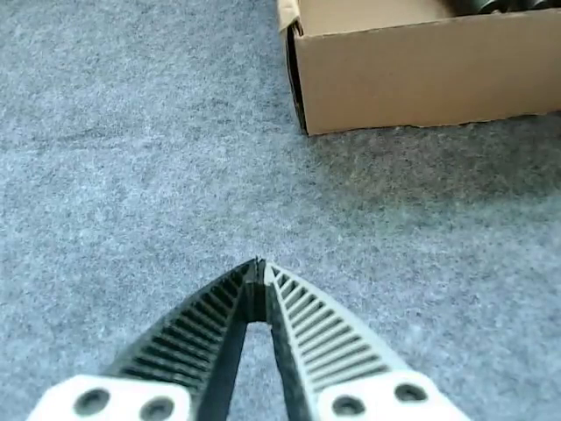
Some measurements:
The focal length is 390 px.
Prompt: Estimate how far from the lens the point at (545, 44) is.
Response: 12 centimeters

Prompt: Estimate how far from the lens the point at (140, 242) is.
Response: 17 centimeters

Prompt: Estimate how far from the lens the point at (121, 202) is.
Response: 17 centimeters

